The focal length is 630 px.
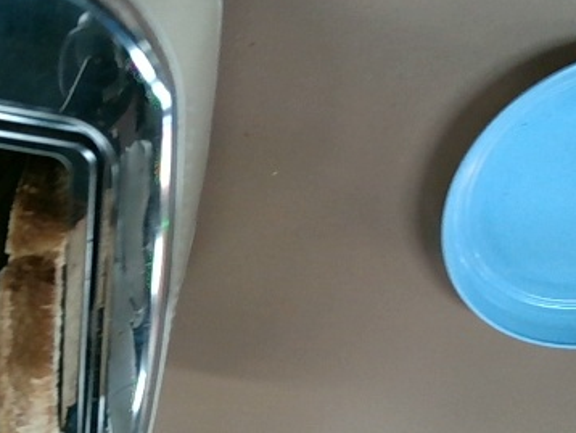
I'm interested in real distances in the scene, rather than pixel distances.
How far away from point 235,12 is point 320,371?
261 millimetres

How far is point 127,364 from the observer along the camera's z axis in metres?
0.22

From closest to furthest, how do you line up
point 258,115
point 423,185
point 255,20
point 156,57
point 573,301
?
point 156,57 → point 255,20 → point 258,115 → point 423,185 → point 573,301

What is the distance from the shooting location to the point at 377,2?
334mm

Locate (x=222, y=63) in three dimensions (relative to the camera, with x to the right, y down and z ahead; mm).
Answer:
(-37, -85, 346)

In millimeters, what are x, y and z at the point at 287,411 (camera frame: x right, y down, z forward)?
(-1, 149, 478)

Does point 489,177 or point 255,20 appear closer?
point 255,20

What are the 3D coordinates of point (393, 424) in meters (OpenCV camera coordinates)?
(0.080, 0.160, 0.487)

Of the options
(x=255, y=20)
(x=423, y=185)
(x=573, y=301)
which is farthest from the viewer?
(x=573, y=301)

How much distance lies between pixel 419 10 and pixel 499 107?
74 mm

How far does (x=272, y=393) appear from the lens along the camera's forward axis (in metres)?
0.47

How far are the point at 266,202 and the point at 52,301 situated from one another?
224 millimetres

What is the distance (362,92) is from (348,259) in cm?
11.2

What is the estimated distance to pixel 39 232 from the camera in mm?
183

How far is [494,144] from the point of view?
360mm

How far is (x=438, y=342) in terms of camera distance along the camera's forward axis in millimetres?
448

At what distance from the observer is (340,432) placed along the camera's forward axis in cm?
49.1

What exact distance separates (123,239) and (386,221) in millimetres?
237

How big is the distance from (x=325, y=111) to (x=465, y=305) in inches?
6.70

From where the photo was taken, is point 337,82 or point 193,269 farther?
point 193,269

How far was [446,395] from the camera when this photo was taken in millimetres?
473

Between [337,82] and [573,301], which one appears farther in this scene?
[573,301]

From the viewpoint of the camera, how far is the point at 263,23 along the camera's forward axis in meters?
0.34
